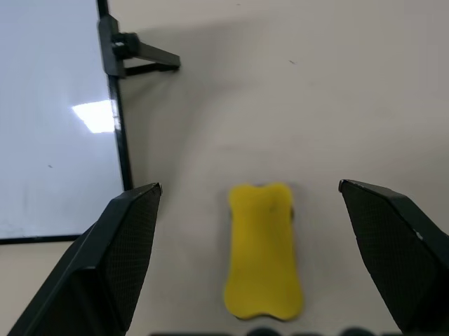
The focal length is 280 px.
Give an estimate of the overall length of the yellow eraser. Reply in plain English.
The longest side of the yellow eraser is approximately 2.8 inches.
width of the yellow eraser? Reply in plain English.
The breadth of the yellow eraser is about 1.4 inches.
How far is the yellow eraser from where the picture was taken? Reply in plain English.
Along the camera's viewing axis, the yellow eraser is 6.1 inches out.
